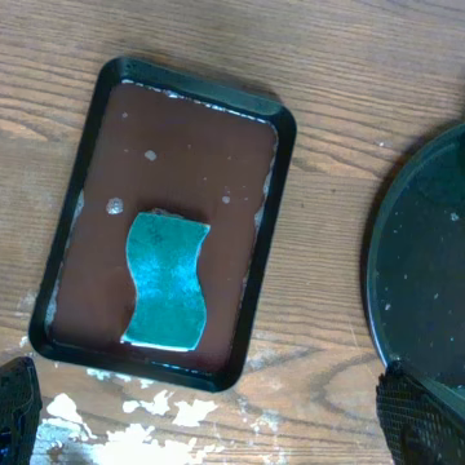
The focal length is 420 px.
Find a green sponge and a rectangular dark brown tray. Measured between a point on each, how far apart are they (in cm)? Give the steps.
Green sponge: at (164, 239), depth ≈ 37.8 cm
Rectangular dark brown tray: at (127, 70), depth ≈ 39.5 cm
Difference in the image plane ≈ 16.4 cm
Depth difference = 39.5 − 37.8 = 1.7 cm
Straight-line distance = √(difference in the image plane² + depth difference²) = √(16.4² + 1.7²) = 16.5 cm
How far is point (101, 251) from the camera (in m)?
0.392
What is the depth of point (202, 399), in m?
0.406
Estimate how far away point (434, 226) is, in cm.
45.1
